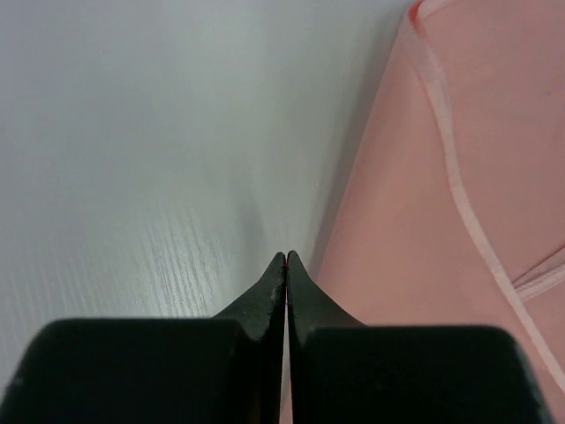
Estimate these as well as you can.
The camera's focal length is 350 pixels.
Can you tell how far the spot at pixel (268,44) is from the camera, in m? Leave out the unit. 0.181
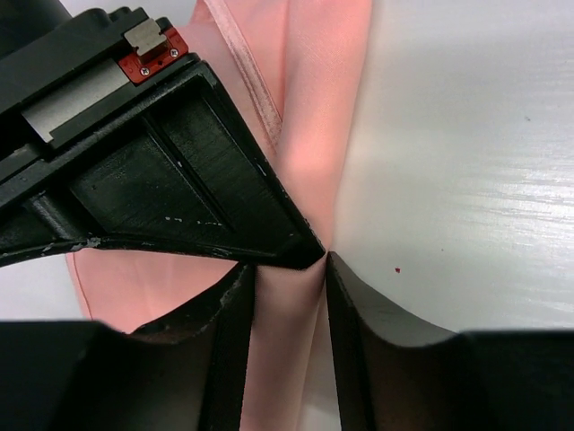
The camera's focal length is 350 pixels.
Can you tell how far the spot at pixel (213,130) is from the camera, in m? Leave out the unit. 0.112
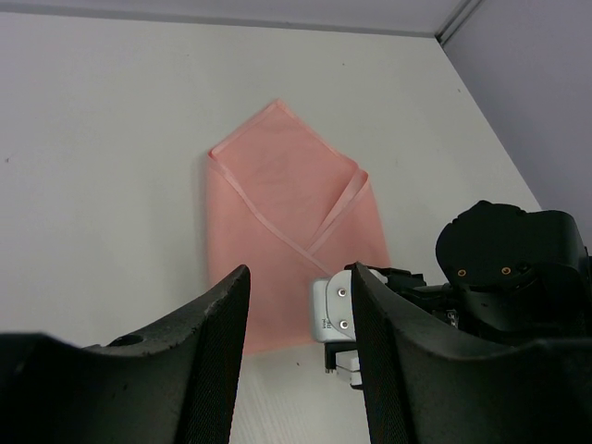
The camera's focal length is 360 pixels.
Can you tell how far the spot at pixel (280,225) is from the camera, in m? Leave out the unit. 0.442
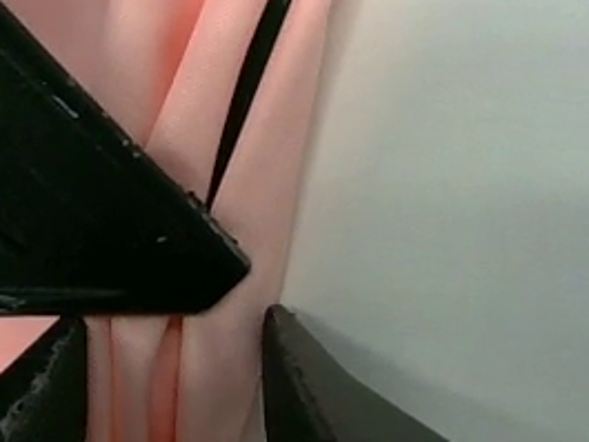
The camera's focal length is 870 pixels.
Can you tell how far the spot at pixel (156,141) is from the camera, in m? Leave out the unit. 0.146
